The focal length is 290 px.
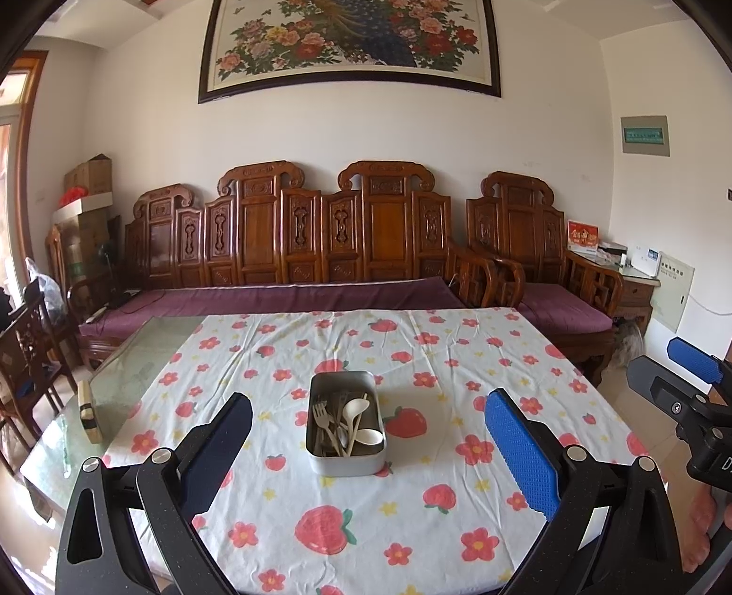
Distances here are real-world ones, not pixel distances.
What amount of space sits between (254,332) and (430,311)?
0.554 metres

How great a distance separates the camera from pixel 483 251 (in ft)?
4.436

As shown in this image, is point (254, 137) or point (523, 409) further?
point (254, 137)

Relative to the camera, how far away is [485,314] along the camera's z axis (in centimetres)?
91.3

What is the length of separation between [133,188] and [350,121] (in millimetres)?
1508

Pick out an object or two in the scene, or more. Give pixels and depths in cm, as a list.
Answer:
- white spoon (355, 410): 48.4 cm
- ladle (367, 436): 44.1 cm
- flowered cloth (417, 501): 33.9 cm
- fork (321, 413): 49.1 cm
- carved bench (294, 240): 150.7 cm

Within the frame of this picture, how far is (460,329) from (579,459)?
2.597 ft

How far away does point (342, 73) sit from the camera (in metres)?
1.260

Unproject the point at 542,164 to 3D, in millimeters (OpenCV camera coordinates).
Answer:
(1103, -854, 1445)

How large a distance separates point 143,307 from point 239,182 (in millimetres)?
870

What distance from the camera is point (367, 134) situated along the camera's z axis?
4.641 ft

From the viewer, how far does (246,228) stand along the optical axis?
1.489 metres

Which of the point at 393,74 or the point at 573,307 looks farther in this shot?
the point at 393,74

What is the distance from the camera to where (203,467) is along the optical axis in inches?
2.64

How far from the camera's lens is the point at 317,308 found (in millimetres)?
1211

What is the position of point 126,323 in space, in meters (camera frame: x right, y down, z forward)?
(-1.167, 0.107, 1.055)

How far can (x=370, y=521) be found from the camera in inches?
12.16
